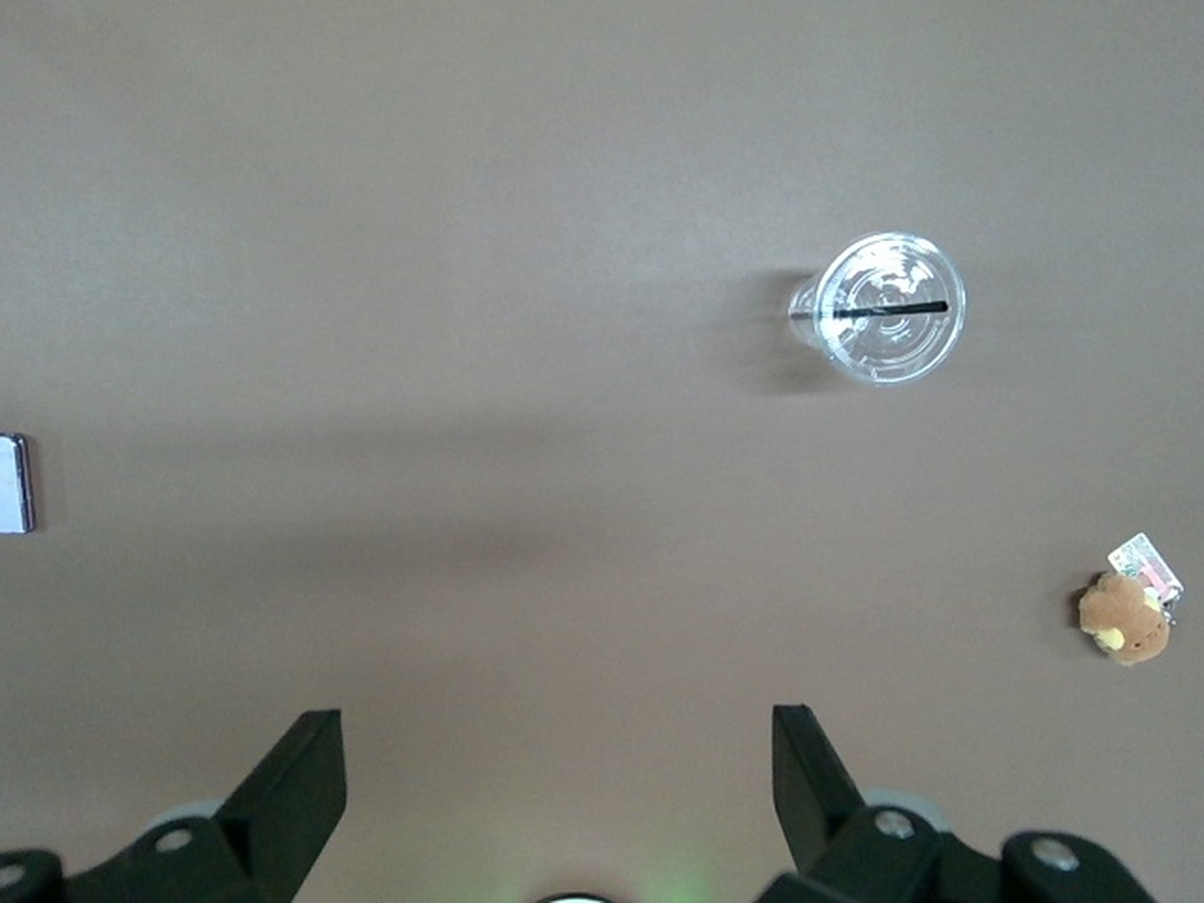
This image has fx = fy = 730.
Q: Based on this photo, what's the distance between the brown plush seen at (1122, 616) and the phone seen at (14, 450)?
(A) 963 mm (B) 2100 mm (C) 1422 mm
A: A
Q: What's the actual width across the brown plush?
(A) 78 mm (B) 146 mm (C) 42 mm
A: A
